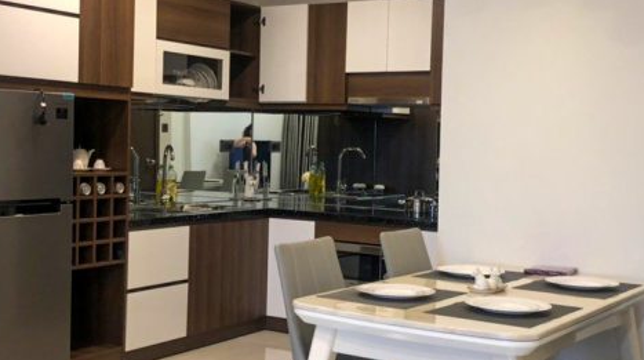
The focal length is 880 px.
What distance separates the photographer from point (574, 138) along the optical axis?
351cm

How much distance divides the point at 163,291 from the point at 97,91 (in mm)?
1170

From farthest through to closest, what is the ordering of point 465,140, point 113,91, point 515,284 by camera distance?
point 113,91
point 465,140
point 515,284

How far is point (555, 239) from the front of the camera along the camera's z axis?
3.56 meters

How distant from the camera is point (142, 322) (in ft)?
15.5

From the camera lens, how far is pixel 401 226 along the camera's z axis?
4968 millimetres

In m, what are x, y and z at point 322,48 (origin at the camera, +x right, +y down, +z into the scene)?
(0.00, -0.85, 5.73)

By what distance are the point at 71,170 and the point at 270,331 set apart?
1.95 metres

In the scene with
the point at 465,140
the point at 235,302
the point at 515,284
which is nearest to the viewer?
the point at 515,284

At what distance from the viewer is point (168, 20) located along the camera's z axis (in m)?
5.10

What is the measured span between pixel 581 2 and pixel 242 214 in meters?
2.61

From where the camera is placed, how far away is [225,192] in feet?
19.9

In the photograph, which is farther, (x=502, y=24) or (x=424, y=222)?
(x=424, y=222)

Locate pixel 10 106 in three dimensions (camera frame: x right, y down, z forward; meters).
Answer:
(-1.37, -0.32, 3.87)

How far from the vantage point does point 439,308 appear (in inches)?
104

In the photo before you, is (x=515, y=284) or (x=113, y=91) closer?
(x=515, y=284)

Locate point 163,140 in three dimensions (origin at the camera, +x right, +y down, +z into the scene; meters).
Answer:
(-1.00, -0.25, 5.54)

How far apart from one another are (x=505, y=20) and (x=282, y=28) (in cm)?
247

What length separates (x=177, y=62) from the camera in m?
5.21

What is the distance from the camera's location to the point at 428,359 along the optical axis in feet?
8.16

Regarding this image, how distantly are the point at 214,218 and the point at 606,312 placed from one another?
2.82 metres

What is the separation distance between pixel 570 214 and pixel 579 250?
146mm

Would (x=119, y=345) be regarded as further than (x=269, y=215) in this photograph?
No
